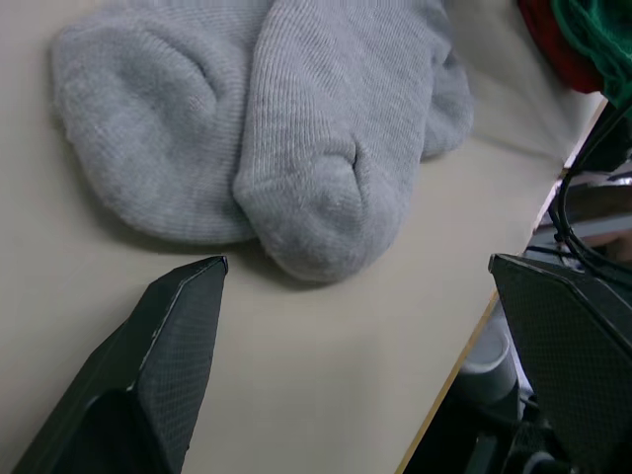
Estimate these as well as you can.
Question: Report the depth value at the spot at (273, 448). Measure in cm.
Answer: 9.5

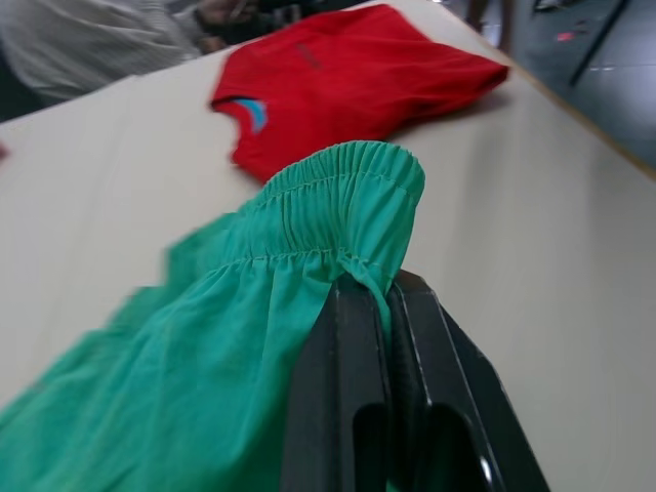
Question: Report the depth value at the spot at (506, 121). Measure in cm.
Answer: 31.9

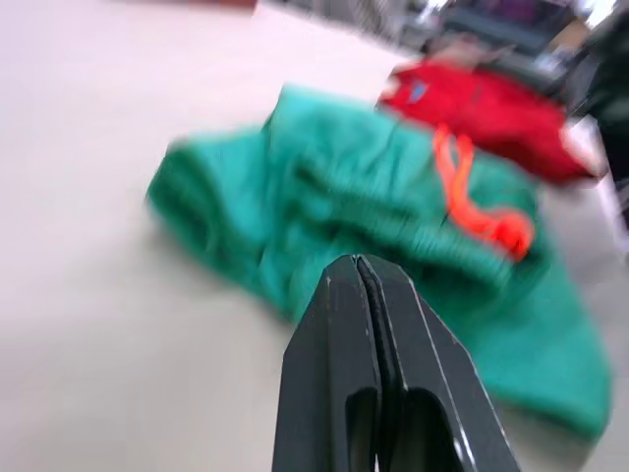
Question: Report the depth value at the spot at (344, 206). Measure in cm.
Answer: 17.3

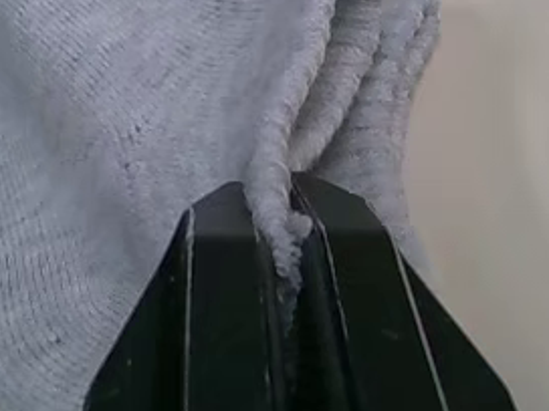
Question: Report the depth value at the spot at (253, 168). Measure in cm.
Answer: 10.0

